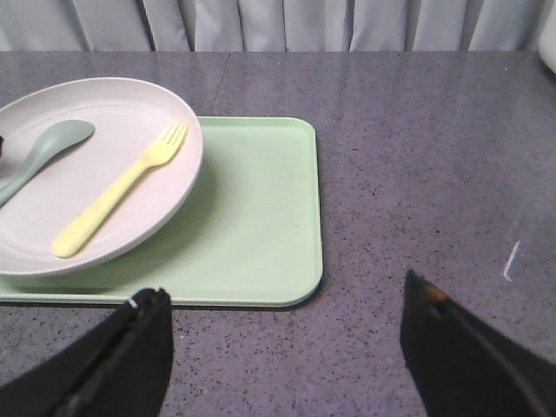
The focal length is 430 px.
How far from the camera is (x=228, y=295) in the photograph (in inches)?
12.88

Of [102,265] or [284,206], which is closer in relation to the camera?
[102,265]

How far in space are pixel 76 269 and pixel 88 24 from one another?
0.525 meters

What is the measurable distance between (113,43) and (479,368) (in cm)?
76.4

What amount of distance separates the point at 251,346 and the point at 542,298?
221 mm

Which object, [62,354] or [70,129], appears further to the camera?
[70,129]

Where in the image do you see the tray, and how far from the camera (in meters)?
(261, 208), 0.404 meters

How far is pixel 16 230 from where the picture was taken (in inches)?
15.10

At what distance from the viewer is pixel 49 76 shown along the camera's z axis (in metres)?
0.649

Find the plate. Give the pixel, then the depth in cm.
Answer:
[43, 208], 40.1 cm

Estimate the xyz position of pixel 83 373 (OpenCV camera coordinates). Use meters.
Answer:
(-0.033, 0.030, 0.074)

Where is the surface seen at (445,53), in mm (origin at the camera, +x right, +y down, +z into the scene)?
(269, -229, 681)

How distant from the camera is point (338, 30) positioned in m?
0.697

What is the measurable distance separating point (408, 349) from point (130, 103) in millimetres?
437

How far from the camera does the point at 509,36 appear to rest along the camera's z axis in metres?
0.677

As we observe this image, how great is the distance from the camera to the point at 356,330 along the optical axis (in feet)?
1.005

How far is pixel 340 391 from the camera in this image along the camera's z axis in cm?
27.4

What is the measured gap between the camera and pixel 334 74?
0.635 metres
